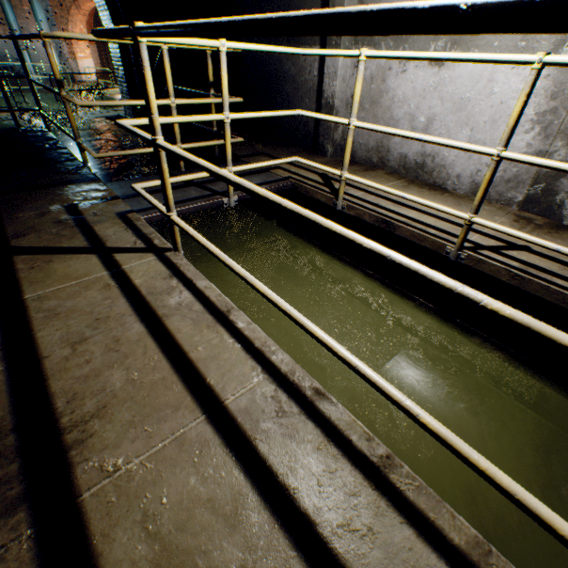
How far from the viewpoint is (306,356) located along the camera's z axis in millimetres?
2709

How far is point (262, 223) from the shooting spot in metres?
4.58

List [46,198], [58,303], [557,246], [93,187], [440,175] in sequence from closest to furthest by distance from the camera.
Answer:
1. [58,303]
2. [557,246]
3. [46,198]
4. [93,187]
5. [440,175]

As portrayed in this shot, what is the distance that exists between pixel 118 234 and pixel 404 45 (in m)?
3.67

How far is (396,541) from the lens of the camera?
0.90 metres

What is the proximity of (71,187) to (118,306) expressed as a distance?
216cm

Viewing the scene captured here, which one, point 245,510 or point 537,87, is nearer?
point 245,510

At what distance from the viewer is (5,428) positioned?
112 cm

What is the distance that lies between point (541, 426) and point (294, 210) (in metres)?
2.65

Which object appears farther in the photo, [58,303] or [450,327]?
[450,327]

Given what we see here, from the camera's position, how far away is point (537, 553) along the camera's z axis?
166 cm

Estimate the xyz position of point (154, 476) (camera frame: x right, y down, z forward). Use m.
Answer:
(-0.43, 0.64, 1.01)

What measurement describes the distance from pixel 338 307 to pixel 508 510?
2002mm

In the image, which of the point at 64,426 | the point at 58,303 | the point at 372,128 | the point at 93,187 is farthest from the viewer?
the point at 93,187

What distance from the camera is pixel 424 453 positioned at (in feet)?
6.79

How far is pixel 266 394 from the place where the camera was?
4.19 ft

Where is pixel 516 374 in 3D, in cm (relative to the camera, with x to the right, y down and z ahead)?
(194, 75, 249)

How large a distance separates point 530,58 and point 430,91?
1.91 metres

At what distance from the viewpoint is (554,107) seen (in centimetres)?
267

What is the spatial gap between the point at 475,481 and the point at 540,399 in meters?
0.92

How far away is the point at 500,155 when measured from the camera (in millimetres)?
1960

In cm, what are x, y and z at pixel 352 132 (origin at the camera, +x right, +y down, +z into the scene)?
(62, -139, 274)

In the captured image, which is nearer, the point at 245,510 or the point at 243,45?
the point at 245,510
